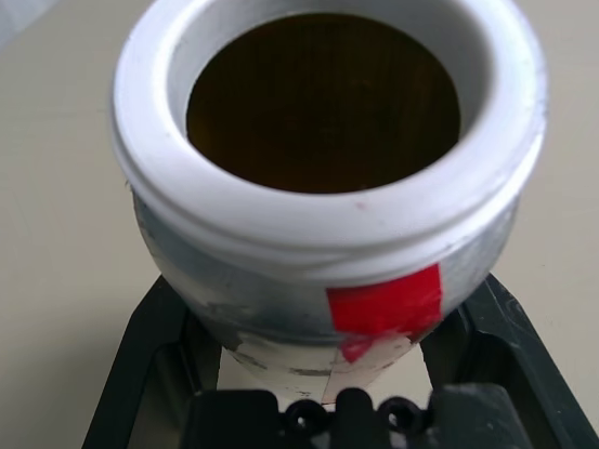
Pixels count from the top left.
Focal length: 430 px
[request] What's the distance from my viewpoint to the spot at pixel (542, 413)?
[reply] I'd say 3 inches.
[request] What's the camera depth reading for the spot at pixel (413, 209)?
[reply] 2 inches.
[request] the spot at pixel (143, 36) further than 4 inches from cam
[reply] no
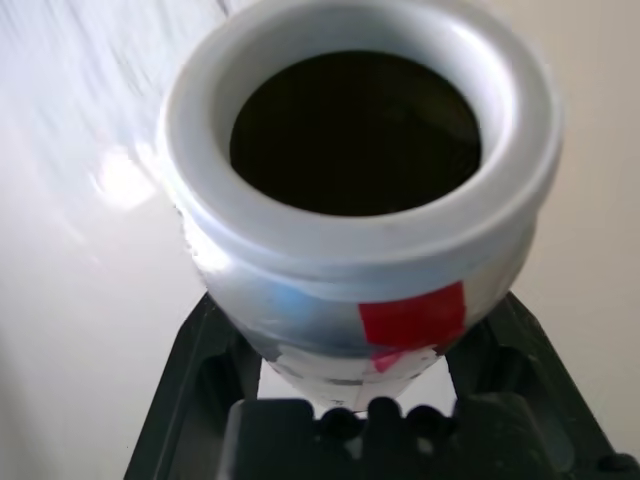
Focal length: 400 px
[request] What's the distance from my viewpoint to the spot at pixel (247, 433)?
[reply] I'd say 2 inches.
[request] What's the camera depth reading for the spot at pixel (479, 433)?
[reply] 2 inches.
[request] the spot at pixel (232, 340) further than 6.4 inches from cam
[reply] no
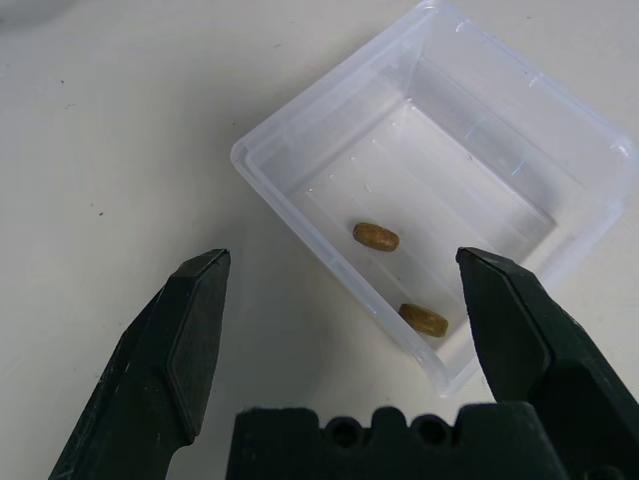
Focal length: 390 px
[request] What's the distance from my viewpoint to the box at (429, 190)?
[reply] I'd say 7 inches.
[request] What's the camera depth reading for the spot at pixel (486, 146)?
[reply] 7 inches.
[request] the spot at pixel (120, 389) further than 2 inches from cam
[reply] yes
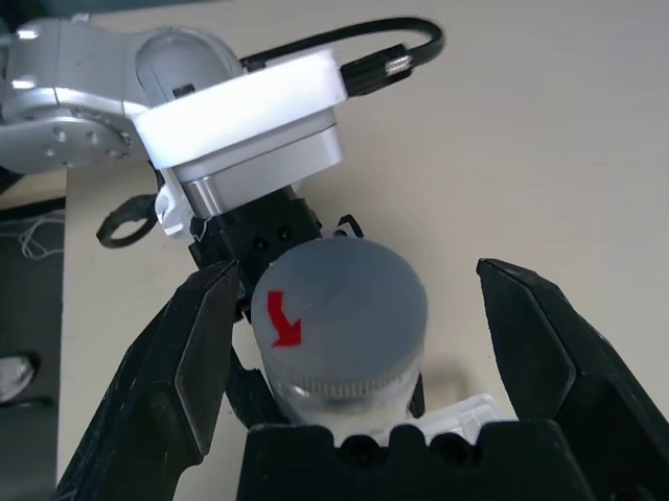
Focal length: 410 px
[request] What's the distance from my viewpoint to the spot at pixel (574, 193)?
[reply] I'd say 15 inches.
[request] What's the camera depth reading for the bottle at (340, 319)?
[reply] 4 inches.
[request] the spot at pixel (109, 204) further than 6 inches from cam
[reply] yes
